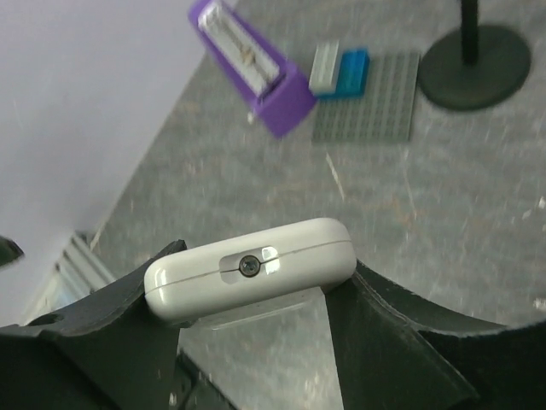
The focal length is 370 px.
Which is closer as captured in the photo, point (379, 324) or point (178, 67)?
point (379, 324)

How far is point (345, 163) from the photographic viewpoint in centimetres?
48.6

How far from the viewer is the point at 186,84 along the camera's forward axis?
696 millimetres

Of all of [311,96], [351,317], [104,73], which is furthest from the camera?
[104,73]

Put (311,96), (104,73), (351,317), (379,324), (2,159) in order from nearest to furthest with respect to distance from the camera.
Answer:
(379,324), (351,317), (311,96), (2,159), (104,73)

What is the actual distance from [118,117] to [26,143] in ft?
0.526

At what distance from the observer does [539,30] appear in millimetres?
425

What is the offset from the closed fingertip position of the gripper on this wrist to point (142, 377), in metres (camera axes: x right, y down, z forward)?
(-0.023, 0.024, -0.063)

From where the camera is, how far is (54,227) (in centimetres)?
67.8

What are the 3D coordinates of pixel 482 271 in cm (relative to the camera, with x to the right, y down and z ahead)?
(20.9, 6.6, 37.5)

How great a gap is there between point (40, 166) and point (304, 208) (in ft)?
1.523

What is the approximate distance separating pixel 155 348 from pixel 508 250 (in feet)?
1.246

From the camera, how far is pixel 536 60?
41.6 centimetres

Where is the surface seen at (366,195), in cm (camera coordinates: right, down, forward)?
(11.4, -1.2, 45.7)

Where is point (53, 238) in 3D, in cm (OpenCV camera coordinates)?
(-42.2, 6.5, 68.6)

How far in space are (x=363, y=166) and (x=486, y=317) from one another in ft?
0.697

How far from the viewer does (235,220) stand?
0.539 m

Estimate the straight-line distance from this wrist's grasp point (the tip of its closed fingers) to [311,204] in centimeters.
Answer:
34.5

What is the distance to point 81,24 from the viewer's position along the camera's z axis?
0.572 m

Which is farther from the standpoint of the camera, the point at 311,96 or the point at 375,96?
the point at 311,96

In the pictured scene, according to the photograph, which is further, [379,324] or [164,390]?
[164,390]

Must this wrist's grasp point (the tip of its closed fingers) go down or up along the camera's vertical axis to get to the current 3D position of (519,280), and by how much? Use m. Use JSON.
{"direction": "down", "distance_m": 0.055}

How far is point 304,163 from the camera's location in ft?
1.685

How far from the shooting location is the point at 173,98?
2.295 ft

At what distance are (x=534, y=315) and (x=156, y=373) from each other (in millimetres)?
371

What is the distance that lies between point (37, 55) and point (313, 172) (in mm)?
457

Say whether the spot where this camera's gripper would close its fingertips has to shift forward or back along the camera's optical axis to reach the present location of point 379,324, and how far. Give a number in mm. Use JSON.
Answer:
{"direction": "back", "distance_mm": 71}
